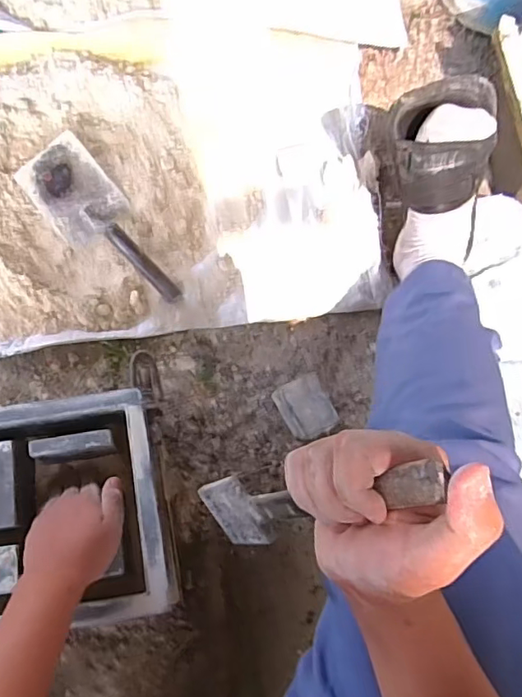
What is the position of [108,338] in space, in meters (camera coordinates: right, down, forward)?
(-0.214, -0.012, 0.736)

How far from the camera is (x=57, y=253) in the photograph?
770 mm

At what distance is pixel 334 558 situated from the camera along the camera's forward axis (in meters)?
0.313

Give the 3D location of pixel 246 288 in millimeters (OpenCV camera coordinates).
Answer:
(-25, -83, 786)

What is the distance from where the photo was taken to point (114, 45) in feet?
2.932

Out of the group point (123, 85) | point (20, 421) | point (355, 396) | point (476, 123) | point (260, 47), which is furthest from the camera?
point (260, 47)

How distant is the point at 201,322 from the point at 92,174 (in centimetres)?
27.0

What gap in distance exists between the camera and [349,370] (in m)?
0.778

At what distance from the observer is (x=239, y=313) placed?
776mm

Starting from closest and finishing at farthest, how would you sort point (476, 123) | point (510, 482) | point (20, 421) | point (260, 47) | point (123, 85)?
point (510, 482) < point (20, 421) < point (476, 123) < point (123, 85) < point (260, 47)

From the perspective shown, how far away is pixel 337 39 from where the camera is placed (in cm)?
94.8

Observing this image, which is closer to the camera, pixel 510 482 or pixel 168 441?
pixel 510 482

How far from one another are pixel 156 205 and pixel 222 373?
27.0cm

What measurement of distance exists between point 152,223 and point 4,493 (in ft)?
1.433

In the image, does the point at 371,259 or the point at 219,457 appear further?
the point at 371,259

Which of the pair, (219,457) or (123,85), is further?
(123,85)

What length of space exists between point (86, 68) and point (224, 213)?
315mm

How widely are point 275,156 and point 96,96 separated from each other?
29.0 cm

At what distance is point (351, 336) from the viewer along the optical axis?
0.795 m

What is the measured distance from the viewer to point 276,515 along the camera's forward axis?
1.336 feet

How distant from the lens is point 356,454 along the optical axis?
271 mm

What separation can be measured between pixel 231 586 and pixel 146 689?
0.154m

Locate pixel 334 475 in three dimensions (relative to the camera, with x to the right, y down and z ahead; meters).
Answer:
(0.037, 0.067, 0.282)
